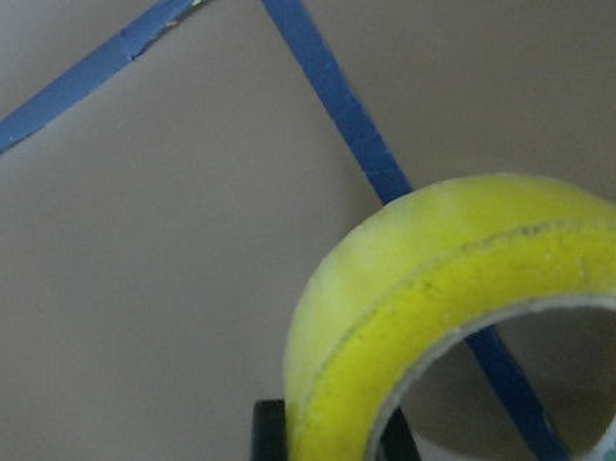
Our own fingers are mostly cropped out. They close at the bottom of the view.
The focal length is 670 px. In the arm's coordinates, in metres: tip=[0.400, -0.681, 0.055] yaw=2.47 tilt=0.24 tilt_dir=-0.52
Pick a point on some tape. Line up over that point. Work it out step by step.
Tape: at (461, 256)
Spot straight below the gripper: (326, 444)
Gap right in the picture ~ 0.030 m
Gap up in the picture ~ 0.053 m
Picture right, in the arm's axes = (cos(yaw), sin(yaw)) = (cos(2.47), sin(2.47)) = (-0.783, 0.622)
Picture up, in the arm's axes = (-sin(yaw), cos(yaw)) = (-0.622, -0.783)
Move = gap right * picture right + gap up * picture up = 0.030 * (-0.783, 0.622) + 0.053 * (-0.622, -0.783) = (-0.056, -0.023) m
New position = tip + move = (0.400, -0.681) + (-0.056, -0.023) = (0.344, -0.704) m
Distance to move = sqrt((-0.056)**2 + (-0.023)**2) = 0.061 m
Lined up already (within 0.02 m)? 0.061 >= 0.02, so no
